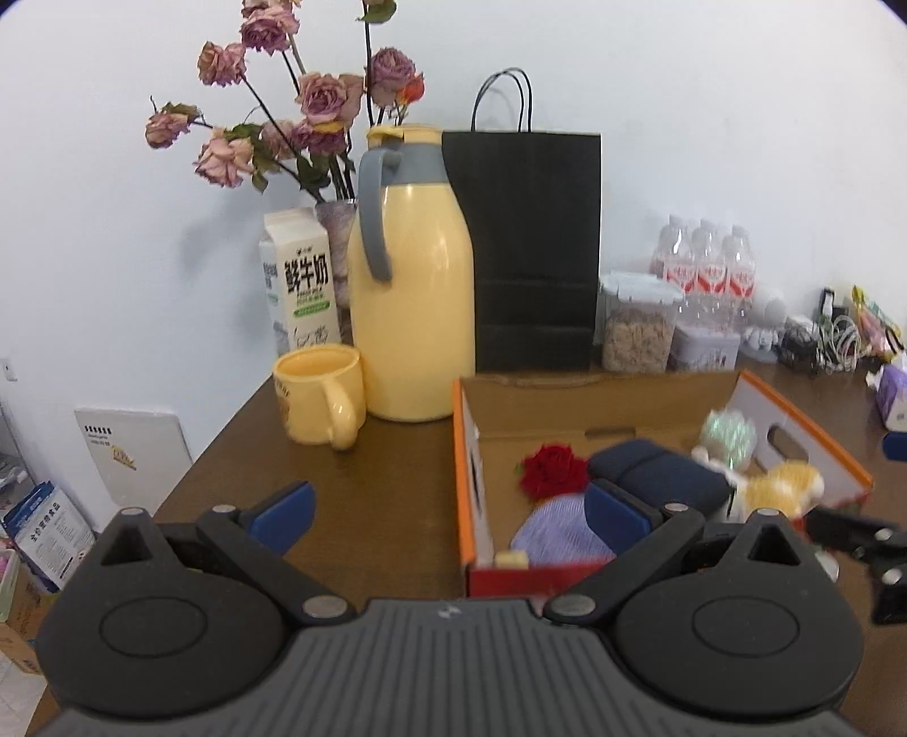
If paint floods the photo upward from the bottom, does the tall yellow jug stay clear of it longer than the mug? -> yes
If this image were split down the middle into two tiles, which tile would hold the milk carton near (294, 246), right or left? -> left
